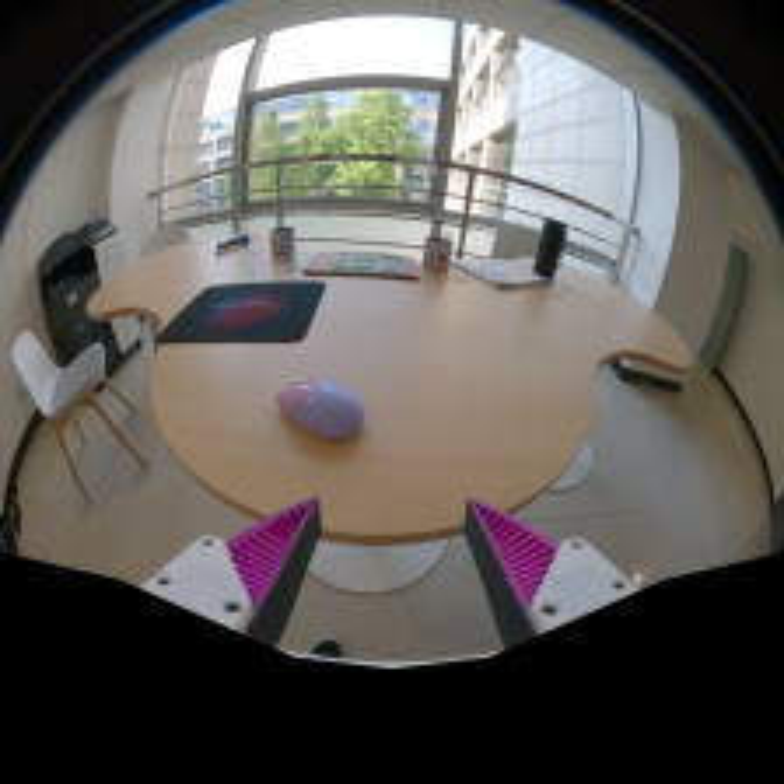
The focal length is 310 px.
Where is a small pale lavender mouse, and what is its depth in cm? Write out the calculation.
Pixel: (330, 411)
Opposite edges: (309, 425), (338, 381)
Size in the image = √((338 − 309)² + (425 − 381)²) = 53 px
Physical size ≈ 5.5 cm
Distance from the camera = focal length × physical size ÷ size in the image = 310 × 5.5 ÷ 53 = 32.2 cm
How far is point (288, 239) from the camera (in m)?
0.755
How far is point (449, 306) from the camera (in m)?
0.585
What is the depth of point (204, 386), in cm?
34.3
